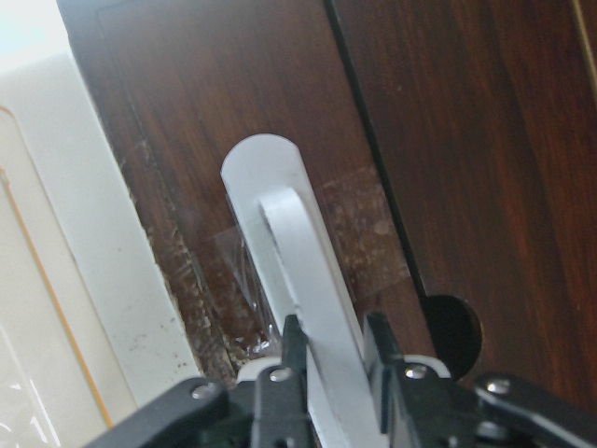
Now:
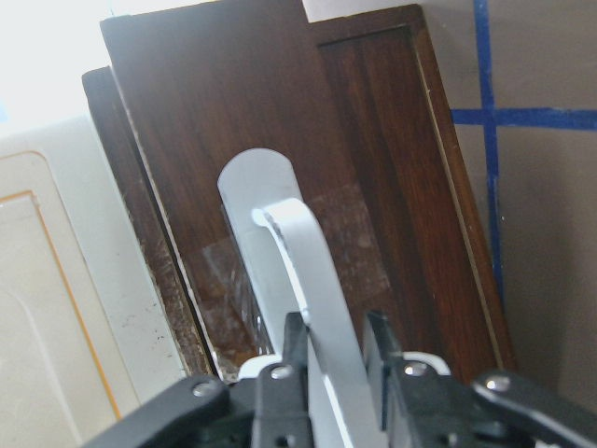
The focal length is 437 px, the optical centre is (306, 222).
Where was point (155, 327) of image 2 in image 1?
[174, 350]
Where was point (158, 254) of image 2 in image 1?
[172, 250]
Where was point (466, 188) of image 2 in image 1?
out of view
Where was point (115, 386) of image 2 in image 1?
hidden
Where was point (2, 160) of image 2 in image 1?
out of view
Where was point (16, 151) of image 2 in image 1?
out of view
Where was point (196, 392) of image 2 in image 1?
on the gripper
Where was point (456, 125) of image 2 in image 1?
out of view
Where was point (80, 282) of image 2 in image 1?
[69, 289]
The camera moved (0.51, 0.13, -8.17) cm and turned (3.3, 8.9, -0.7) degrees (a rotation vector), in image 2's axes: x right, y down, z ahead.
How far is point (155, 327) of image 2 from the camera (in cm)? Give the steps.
In image 1: (174, 350)
Lens distortion: small
Without the rotation = (174, 350) rotated by (-3.3, -8.9, 0.7) degrees = (90, 385)
Parallax in x = 90 - 155 = -65 px
Pixels from centre = 90 - 306 = -216 px
Depth = (focal length * move right - pixels from centre * move ahead) / parallax = (437 * 0.51 - (-216) * (-8.17)) / (-65) = (222.87 - 1764.72) / (-65) = -1541.85 / (-65) = 23.7 cm
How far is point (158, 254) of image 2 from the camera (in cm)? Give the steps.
In image 1: (172, 250)
Lens distortion: small
Without the rotation = (172, 250) rotated by (-3.3, -8.9, 0.7) degrees = (92, 276)
Parallax in x = 92 - 158 = -66 px
Pixels from centre = 92 - 306 = -214 px
Depth = (focal length * move right - pixels from centre * move ahead) / parallax = (437 * 0.51 - (-214) * (-8.17)) / (-66) = (222.87 - 1748.38) / (-66) = -1525.51 / (-66) = 23.1 cm
